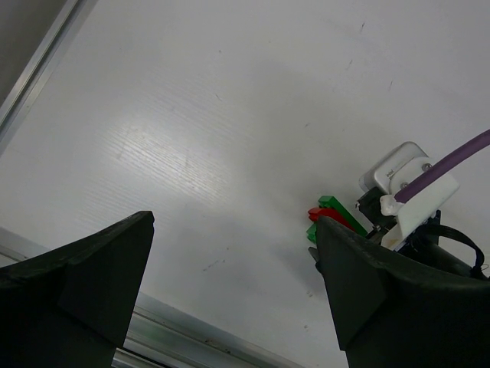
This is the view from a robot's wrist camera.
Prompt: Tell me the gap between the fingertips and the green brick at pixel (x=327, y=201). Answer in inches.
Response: That's about 9.0 in.

